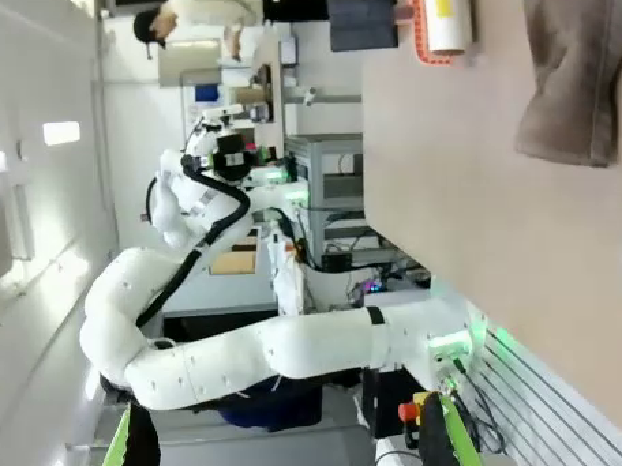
Q1. I need to know which of the spot at pixel (464, 45) and the spot at pixel (602, 23) is farther from the camera.
A1. the spot at pixel (464, 45)

Q2. Between the spot at pixel (464, 45) and the spot at pixel (602, 23), what's the distance?
A2. ~0.229 m

Q3. Could you estimate how far the spot at pixel (498, 160) is from the camera?
A3. ~0.546 m

Q4. Distance, the spot at pixel (463, 59) to the spot at pixel (322, 147)?
A4. ~1.877 m

Q5. Estimate the distance from the camera to the spot at pixel (36, 292).
A5. ~3.181 m

Q6. Given the spot at pixel (322, 147) and the spot at pixel (463, 59), return the one farther from the camera.
A6. the spot at pixel (322, 147)

Q7. Work out how far the spot at pixel (401, 29) is from the camera's viewpoint.
A7. ~0.603 m

Q8. The spot at pixel (498, 160) from the spot at pixel (401, 29), distance?
A8. ~0.210 m

